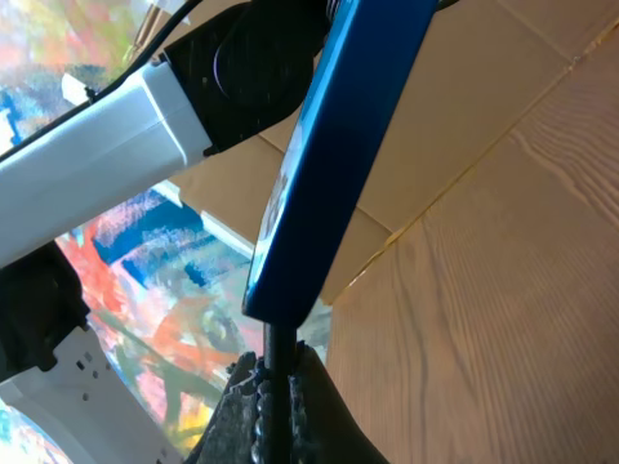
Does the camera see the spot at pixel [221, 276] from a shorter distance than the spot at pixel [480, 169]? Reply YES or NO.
NO.
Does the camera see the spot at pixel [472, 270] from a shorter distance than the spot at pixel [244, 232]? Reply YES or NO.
YES.
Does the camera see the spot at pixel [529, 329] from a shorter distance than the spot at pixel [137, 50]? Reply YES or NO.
YES.
